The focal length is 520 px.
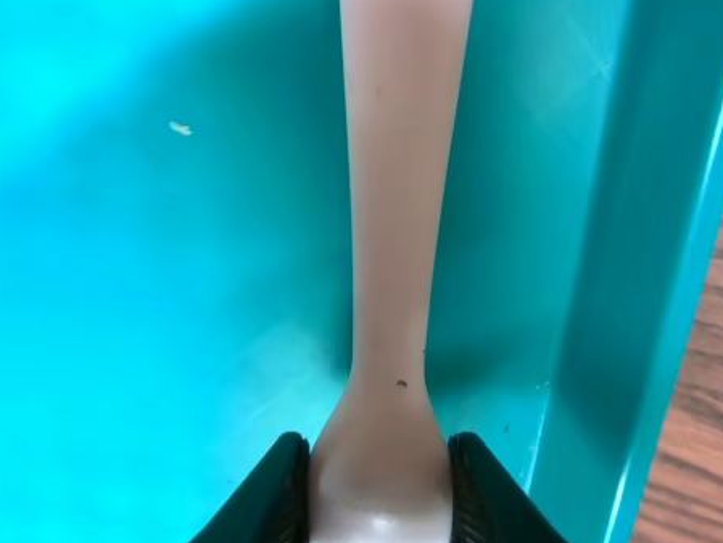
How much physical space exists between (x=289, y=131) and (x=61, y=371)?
0.260ft

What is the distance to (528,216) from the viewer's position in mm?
99

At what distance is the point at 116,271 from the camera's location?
0.114 m

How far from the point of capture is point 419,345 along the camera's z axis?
0.091 metres

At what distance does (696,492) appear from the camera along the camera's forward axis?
0.112m

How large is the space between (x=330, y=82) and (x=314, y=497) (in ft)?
0.239

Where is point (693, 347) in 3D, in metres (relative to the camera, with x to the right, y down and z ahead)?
(0.067, 0.015, 0.103)

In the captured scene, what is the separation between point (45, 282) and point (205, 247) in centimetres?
3.9

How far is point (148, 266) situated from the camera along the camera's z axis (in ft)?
0.371

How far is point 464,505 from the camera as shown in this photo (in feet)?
0.248

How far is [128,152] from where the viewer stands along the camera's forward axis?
0.106 meters

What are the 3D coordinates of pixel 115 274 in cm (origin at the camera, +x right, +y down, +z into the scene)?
(-5.3, 0.1, 11.5)

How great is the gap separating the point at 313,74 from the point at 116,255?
57mm

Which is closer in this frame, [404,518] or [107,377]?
[404,518]

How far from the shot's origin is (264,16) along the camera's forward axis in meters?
0.095

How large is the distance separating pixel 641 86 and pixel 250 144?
0.072m

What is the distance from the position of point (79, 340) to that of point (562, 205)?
109 mm

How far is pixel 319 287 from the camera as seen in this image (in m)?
0.110

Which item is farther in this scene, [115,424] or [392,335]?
[115,424]

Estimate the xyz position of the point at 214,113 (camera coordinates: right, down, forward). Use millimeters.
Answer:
(-28, -30, 101)
